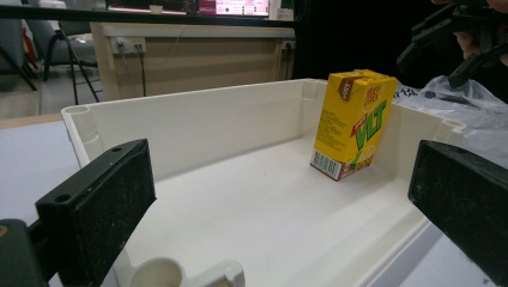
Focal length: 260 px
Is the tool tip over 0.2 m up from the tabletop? no
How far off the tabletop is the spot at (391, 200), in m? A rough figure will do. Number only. 0.00
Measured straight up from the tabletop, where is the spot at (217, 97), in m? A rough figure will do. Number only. 0.08
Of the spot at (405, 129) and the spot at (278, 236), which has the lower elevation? spot at (278, 236)
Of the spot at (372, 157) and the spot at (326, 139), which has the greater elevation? spot at (326, 139)
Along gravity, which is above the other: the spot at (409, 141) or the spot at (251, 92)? spot at (251, 92)
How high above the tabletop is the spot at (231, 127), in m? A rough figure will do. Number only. 0.04
